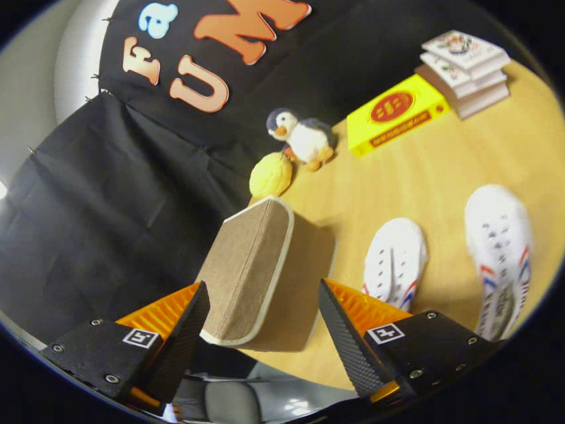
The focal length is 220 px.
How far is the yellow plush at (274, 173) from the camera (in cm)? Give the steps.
Actual span ≈ 13.6 cm
Edge pixels: (250, 177), (292, 171)
Span in the image = √((292 - 250)² + (177 - 171)²) = 42 px
Depth = focal length × actual span / span in the image = 220 × 13.6 / 42 = 71.2 cm
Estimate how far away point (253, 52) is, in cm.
61.1
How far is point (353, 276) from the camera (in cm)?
30.0
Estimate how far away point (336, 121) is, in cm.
76.2
